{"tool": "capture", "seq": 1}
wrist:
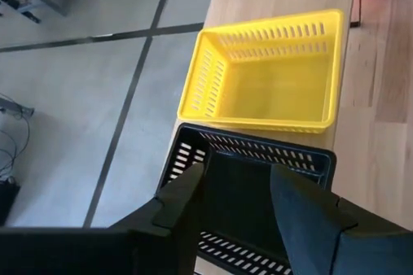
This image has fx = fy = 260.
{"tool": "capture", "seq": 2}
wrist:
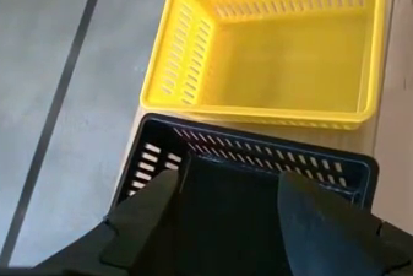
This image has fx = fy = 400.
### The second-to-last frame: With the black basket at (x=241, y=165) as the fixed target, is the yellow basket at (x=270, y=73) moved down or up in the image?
Down.

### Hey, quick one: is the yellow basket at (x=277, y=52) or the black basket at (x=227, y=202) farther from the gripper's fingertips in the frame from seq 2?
The yellow basket.

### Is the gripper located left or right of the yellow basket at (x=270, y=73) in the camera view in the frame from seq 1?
Left.

